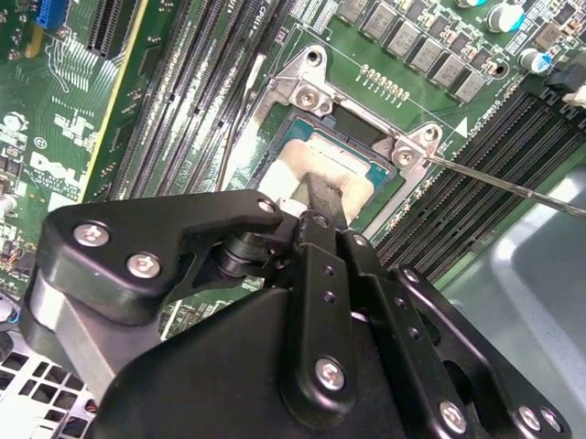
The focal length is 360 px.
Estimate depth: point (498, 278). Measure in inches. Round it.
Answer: 7
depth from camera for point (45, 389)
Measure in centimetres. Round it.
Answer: 23
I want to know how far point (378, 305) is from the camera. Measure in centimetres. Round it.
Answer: 10
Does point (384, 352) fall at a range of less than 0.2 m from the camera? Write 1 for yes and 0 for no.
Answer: 1
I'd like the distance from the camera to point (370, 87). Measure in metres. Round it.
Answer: 0.14
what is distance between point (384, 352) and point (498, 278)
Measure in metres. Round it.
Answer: 0.11
